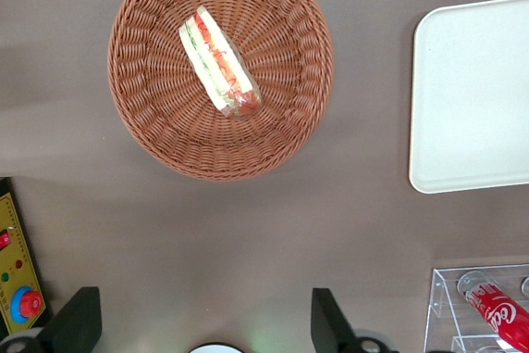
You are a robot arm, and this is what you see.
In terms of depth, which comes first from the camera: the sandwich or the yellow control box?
the sandwich
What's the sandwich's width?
5.4 centimeters
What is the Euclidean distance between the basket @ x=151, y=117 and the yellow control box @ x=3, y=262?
32.6 centimeters
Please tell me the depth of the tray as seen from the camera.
51.4 centimeters
